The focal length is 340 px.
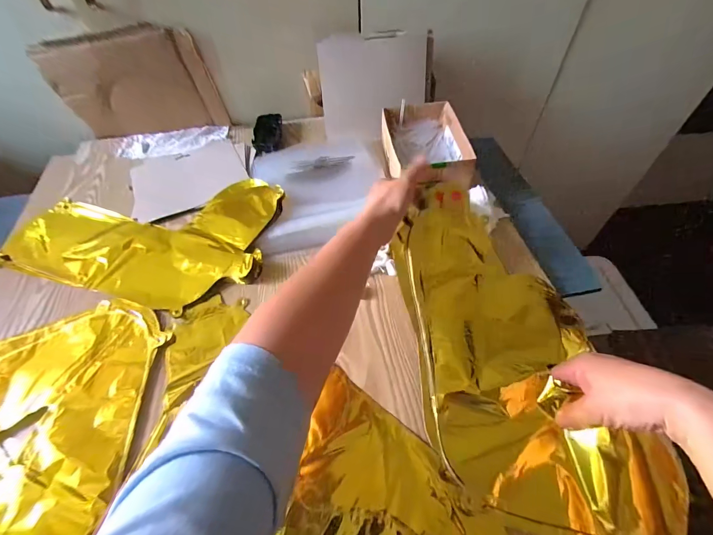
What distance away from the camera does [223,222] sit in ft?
1.744

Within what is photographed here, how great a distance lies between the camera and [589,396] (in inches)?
12.03

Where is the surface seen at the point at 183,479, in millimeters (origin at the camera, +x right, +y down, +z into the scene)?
(-90, 110, 175)

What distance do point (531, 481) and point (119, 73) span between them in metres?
0.915

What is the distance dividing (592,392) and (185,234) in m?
0.565

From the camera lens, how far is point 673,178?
887 millimetres

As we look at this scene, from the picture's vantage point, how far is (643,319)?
0.832m

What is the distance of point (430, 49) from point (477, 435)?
2.180ft

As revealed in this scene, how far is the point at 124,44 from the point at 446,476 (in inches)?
33.80

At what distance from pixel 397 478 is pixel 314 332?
0.176 m

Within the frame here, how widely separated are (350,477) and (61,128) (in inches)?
51.58

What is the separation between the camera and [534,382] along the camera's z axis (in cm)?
35.8

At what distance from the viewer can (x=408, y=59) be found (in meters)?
0.649

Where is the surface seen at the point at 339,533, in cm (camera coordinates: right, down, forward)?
(-1.6, 24.6, 31.0)

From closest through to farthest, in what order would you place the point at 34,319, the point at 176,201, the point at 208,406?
the point at 208,406
the point at 34,319
the point at 176,201

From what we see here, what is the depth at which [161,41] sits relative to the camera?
0.626 meters

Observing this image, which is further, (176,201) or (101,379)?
(176,201)

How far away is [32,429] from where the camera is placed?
14.53 inches

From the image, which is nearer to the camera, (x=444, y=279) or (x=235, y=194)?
(x=444, y=279)

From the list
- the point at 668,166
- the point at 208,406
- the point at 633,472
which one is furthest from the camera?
the point at 668,166

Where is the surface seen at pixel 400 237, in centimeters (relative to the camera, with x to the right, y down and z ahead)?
(6.1, -4.2, 47.1)

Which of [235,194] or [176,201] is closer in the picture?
[235,194]

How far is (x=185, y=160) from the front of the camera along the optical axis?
0.671 m
